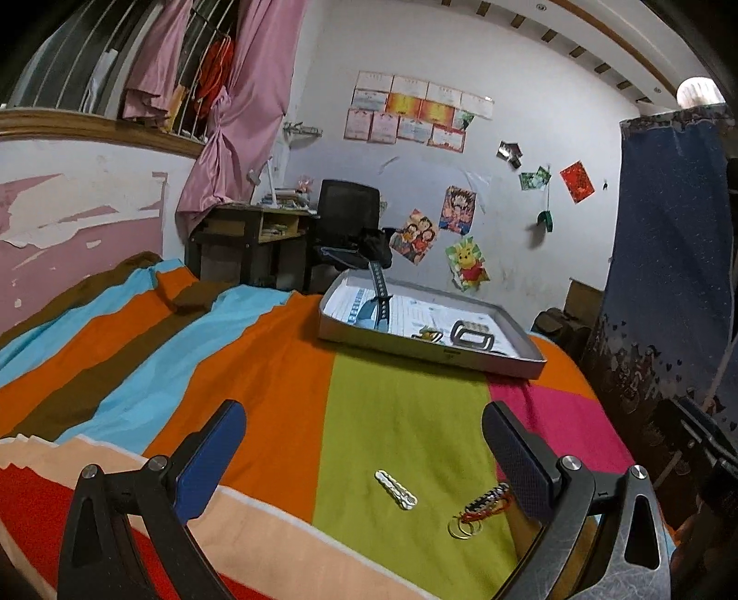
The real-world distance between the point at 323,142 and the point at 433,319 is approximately 2078 mm.
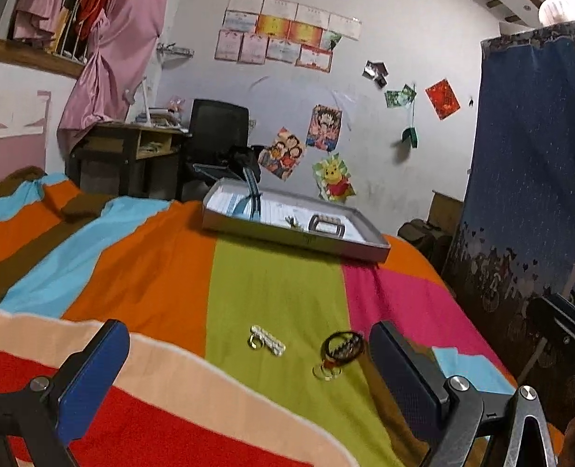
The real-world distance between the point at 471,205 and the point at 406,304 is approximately 1061 mm.
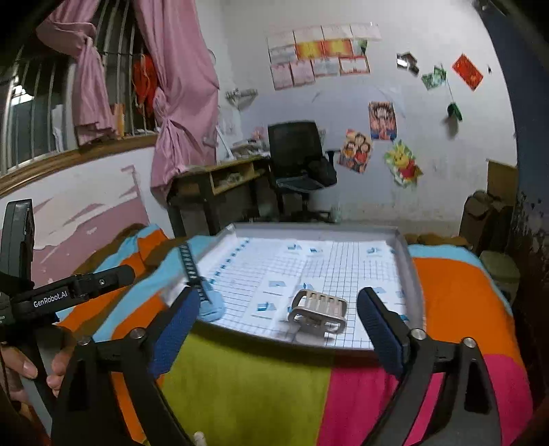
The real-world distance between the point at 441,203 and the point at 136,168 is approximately 2531 mm.
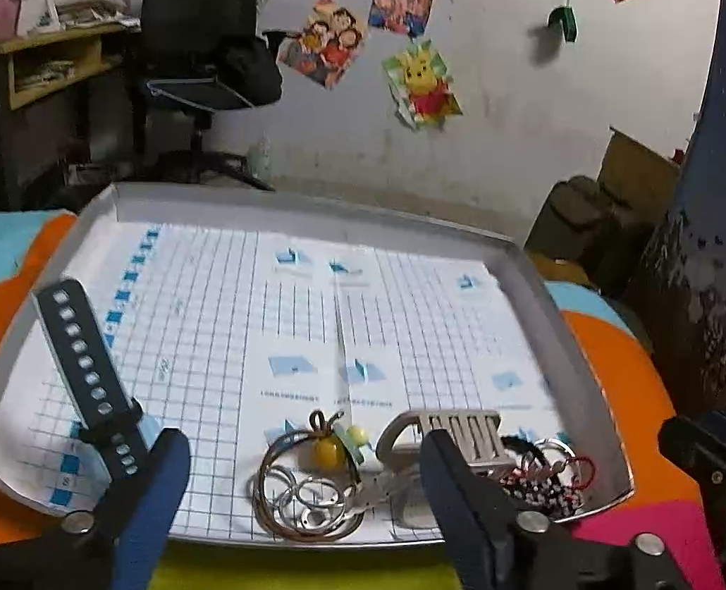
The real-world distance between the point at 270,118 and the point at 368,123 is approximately 455 mm.
